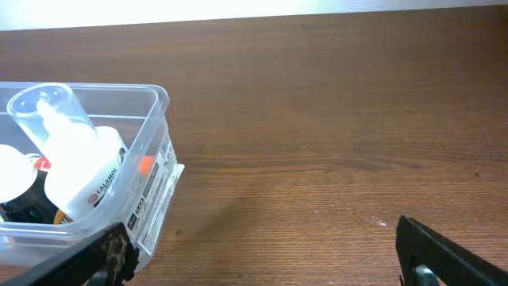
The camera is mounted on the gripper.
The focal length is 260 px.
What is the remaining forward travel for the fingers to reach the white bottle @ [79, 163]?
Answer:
About 66 mm.
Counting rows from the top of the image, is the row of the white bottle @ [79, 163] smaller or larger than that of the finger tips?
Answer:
Smaller.
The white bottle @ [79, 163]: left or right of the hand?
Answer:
Left.
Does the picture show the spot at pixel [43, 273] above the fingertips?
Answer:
No.
